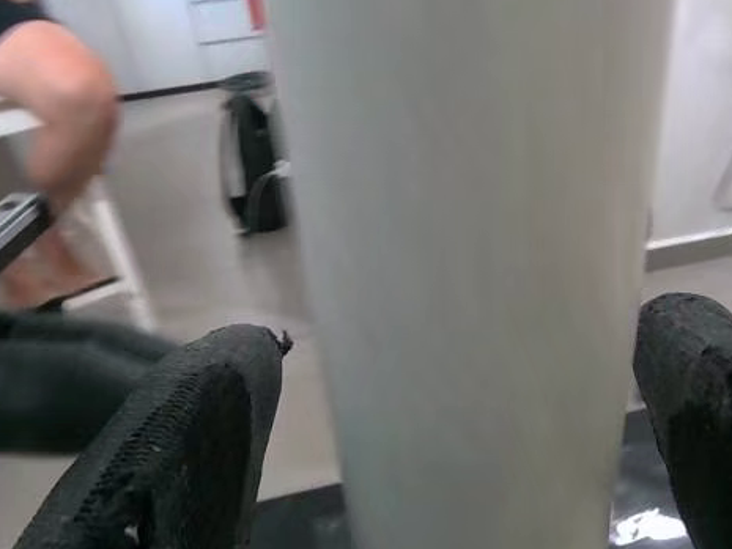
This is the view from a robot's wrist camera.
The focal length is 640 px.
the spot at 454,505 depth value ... 7.5 cm
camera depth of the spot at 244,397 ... 8.5 cm
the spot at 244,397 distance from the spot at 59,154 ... 98.2 cm
